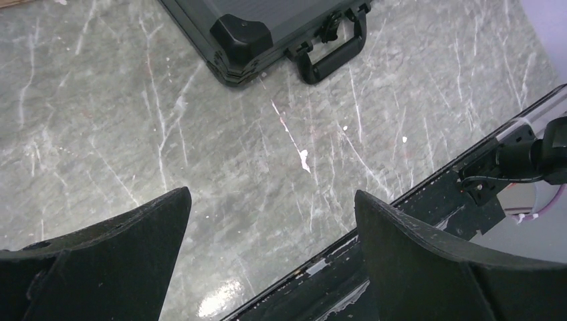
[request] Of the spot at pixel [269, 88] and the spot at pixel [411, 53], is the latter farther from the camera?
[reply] Yes
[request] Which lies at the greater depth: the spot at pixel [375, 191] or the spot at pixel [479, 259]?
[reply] spot at pixel [375, 191]
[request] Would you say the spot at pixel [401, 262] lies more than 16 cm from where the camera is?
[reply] No
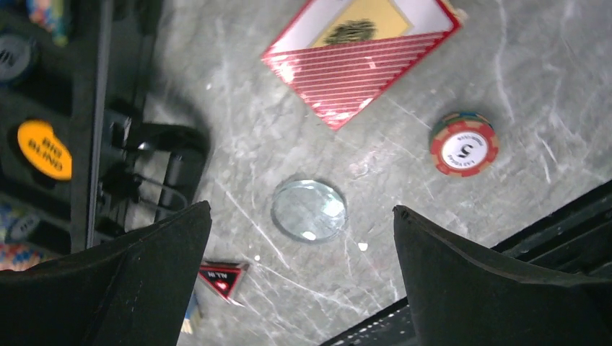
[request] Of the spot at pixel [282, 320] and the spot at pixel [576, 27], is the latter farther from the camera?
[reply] No
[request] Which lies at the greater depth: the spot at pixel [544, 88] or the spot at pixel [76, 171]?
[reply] spot at pixel [76, 171]
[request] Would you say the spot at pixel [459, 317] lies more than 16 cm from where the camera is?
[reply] No
